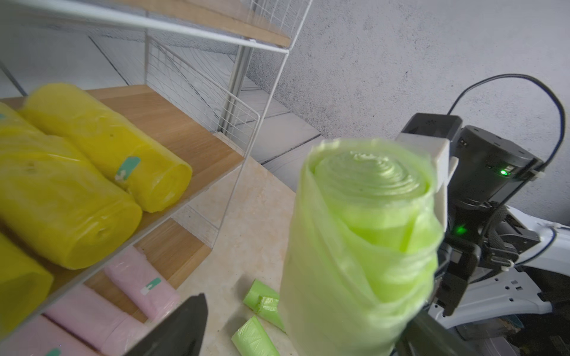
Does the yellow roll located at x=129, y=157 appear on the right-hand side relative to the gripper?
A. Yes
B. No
B. No
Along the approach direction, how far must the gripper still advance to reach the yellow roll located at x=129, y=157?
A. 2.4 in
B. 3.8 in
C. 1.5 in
B. 3.8 in
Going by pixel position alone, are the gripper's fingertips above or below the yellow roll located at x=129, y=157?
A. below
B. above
A. below
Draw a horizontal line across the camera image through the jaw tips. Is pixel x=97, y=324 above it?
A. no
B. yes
A. no
